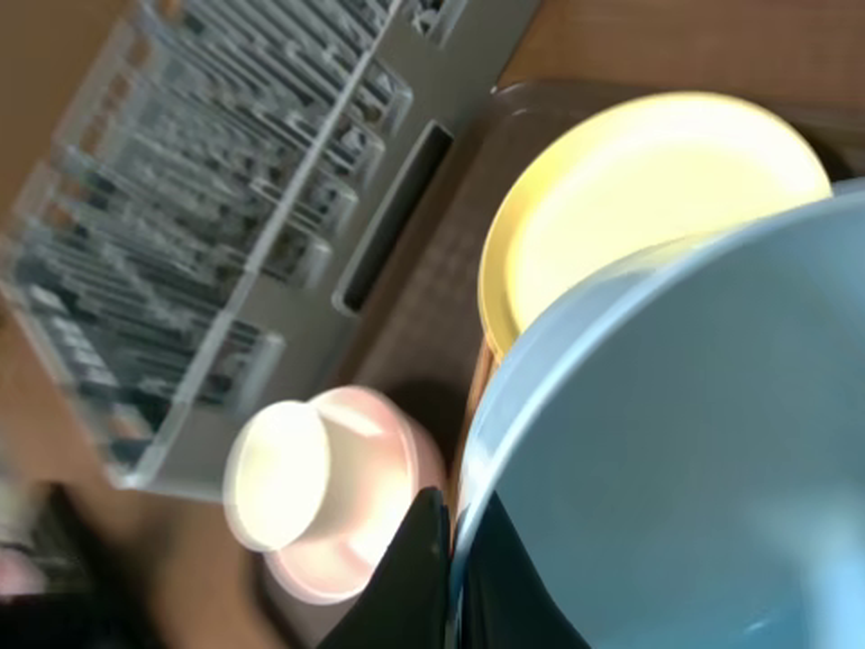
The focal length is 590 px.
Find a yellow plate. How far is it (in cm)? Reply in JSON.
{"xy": [683, 163], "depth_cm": 31.3}
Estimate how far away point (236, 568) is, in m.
0.432
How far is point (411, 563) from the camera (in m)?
0.068
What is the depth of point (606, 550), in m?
0.134
